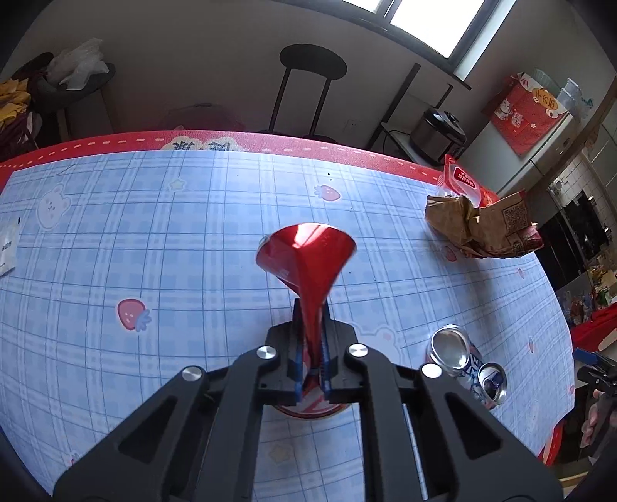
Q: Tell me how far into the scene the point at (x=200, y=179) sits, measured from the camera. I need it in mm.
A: 213
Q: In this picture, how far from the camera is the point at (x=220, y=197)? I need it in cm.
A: 21.0
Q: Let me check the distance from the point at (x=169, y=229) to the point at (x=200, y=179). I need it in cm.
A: 6.4
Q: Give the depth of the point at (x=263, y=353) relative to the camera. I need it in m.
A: 0.077
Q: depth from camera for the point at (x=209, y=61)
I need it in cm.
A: 63.7
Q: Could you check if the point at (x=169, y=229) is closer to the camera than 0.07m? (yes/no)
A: no
